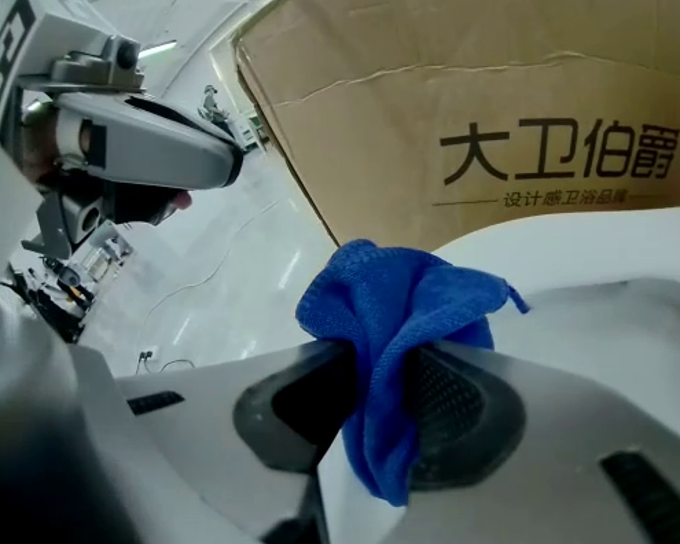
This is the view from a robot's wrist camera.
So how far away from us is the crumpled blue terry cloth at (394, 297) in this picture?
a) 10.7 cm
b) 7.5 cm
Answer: a
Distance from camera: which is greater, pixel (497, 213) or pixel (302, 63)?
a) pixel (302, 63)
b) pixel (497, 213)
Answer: b
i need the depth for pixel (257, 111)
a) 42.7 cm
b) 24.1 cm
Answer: b
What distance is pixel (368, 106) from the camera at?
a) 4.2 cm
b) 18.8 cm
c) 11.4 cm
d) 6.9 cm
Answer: b
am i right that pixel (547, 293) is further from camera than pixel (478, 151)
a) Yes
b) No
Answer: b
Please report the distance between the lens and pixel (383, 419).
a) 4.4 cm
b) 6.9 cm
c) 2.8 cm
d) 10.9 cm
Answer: d
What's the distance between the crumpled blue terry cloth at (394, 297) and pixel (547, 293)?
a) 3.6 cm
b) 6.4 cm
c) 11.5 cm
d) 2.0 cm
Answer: c
